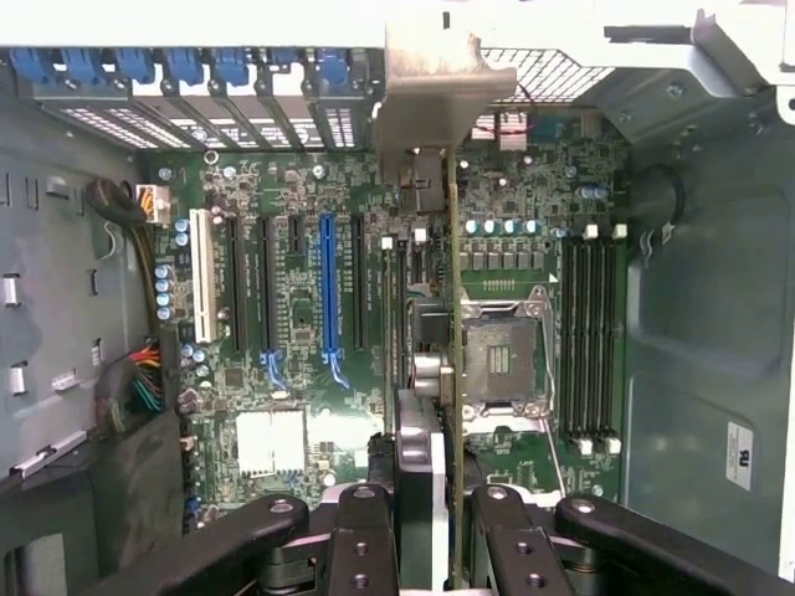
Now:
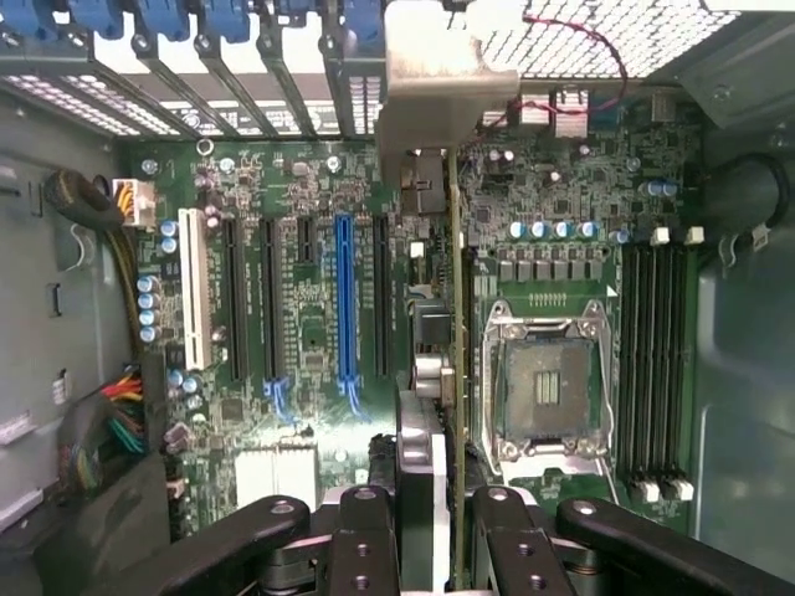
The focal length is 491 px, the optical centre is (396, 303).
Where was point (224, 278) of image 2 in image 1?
[227, 267]
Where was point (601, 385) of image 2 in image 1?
[545, 357]
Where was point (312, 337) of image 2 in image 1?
[301, 316]
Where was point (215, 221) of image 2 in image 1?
[220, 219]
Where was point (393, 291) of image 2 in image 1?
[368, 277]
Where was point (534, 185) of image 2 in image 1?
[487, 189]
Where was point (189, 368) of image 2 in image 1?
[198, 341]
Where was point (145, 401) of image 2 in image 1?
[163, 368]
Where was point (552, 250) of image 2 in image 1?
[502, 243]
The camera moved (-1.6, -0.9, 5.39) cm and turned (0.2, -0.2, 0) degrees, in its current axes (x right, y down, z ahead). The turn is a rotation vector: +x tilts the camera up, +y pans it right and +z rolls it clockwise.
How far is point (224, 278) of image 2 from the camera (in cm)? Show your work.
Match in image 1: (227, 267)
Lens distortion: small
Without the rotation = (227, 267) rotated by (-0.2, 0.2, 0) degrees = (229, 269)
Parallax in y = 269 − 278 = -9 px, too small to triangulate
Estimated depth ≈ 27.1 cm
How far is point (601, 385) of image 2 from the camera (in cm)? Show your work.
Match in image 1: (545, 357)
Lens distortion: small
Without the rotation = (545, 357) rotated by (-0.2, 0.2, 0) degrees = (547, 359)
Parallax in x = 547 − 601 = -54 px
Pixels from centre = 547 − 396 = 151 px
Depth = (focal length × move right − pixels from centre × move ahead) / parallax = (491 × (-1.6) − 151 × 5.39) / (-54) = (-785.6 − 813.89) / (-54) = -1599.49 / (-54) = 29.6 cm
